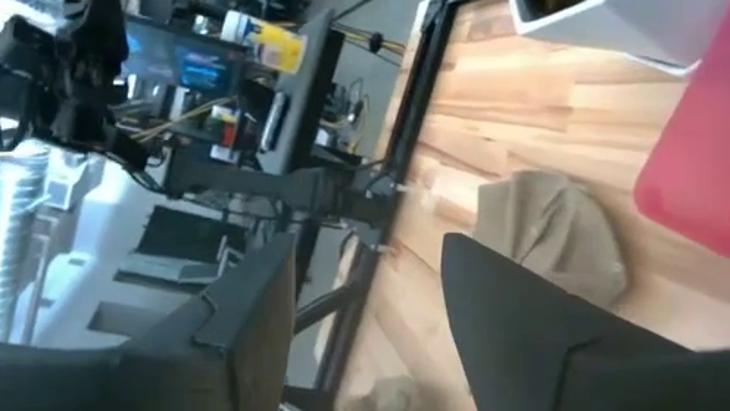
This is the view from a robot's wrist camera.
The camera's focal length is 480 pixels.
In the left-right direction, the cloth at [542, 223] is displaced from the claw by 20 centimeters to the right.
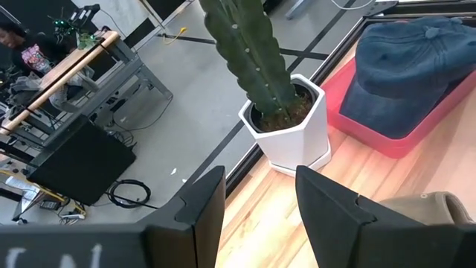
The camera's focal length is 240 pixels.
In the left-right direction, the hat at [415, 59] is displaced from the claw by 28 centimeters to the right.
